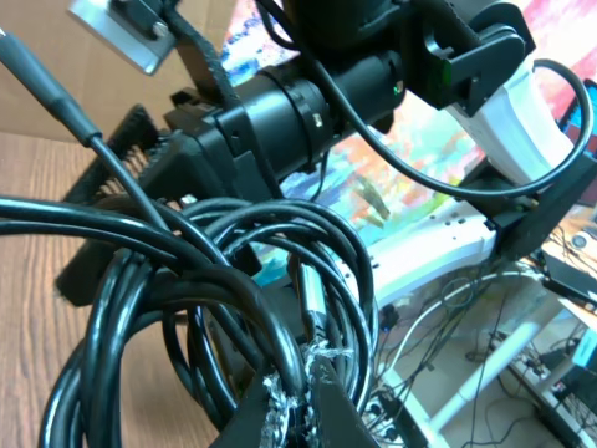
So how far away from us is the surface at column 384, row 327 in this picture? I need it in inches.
It's 63.8 inches away.
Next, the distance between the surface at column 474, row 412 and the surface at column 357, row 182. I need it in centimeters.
roughly 129.7 centimeters
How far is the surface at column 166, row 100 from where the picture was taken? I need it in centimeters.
It's about 76.9 centimeters away.
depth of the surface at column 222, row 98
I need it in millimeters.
193 millimeters, roughly.
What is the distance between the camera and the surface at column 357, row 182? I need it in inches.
Its depth is about 45.0 inches.
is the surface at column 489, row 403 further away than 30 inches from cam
Yes.
